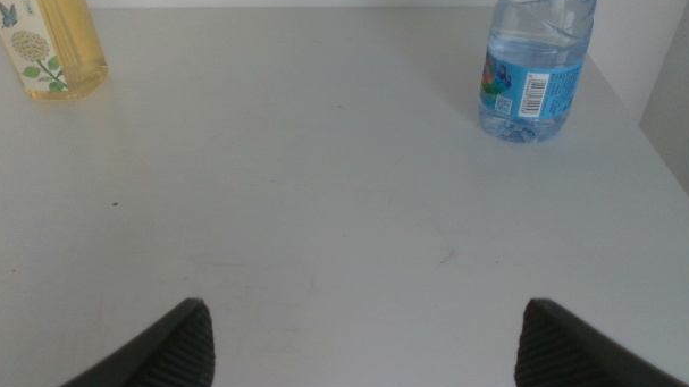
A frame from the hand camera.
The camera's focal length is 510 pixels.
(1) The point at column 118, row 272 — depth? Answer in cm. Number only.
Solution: 29
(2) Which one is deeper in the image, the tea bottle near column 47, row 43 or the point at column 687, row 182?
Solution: point at column 687, row 182
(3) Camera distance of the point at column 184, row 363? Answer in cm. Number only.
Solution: 10
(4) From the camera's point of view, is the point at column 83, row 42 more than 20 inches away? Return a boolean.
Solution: False
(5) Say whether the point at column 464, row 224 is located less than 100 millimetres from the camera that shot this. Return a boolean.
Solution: False
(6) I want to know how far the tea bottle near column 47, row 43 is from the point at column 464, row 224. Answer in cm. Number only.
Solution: 35
